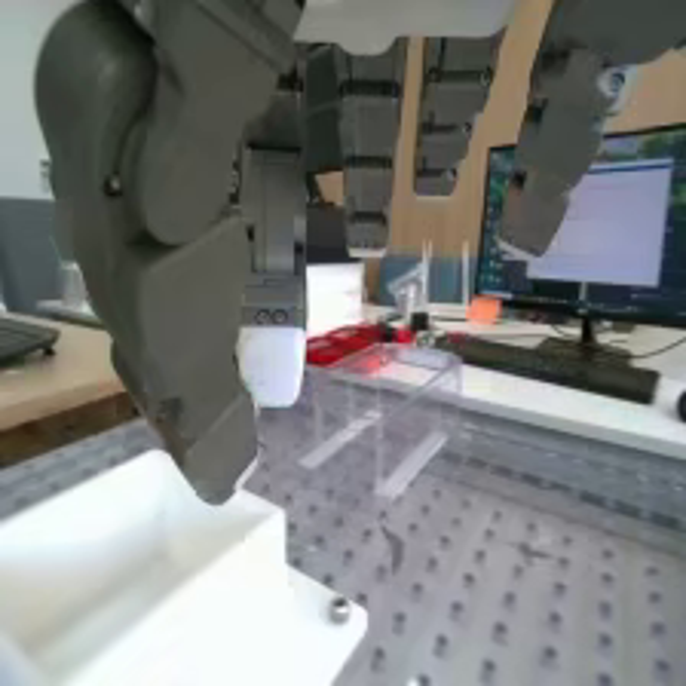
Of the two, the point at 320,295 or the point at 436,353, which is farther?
the point at 320,295

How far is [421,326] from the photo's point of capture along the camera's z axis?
1.218 meters

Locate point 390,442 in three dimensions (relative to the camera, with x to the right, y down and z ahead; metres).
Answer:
(0.035, 0.062, 0.345)

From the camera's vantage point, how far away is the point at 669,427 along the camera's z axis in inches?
26.32

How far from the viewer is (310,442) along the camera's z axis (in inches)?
16.95

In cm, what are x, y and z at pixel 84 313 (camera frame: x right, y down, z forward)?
(-89.9, -7.2, 142.4)

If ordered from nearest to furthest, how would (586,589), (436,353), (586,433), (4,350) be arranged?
(586,589), (436,353), (586,433), (4,350)

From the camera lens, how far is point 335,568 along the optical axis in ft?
0.889

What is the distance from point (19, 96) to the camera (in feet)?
10.369

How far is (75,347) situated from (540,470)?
991 millimetres

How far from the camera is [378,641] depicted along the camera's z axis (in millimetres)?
223

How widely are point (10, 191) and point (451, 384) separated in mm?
3920

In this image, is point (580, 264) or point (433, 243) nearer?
point (580, 264)

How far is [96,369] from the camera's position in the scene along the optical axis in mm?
822

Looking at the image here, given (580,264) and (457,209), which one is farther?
(457,209)

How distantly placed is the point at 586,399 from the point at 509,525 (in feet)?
1.838

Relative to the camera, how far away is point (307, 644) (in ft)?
0.693

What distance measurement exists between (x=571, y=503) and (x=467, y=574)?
0.129 m

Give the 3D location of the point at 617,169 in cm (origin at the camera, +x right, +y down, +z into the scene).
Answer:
(62.3, -30.0, 96.2)

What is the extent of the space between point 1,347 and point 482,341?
3.512ft

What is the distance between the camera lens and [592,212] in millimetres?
992

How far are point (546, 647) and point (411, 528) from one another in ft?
0.357

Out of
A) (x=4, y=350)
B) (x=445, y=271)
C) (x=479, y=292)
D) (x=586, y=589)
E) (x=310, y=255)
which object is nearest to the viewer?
(x=586, y=589)
